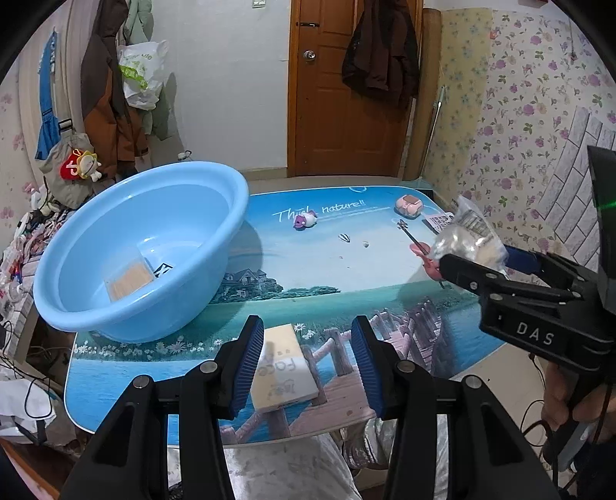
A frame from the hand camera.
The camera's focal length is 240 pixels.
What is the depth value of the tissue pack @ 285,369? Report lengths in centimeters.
The depth is 16.1cm.
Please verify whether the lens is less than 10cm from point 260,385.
No.
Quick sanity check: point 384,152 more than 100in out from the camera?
No.
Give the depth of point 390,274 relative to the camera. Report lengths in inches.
It's roughly 10.5in from the lens.
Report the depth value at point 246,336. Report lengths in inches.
Approximately 3.8in.
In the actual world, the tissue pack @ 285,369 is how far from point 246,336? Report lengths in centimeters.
The distance is about 8.1cm.
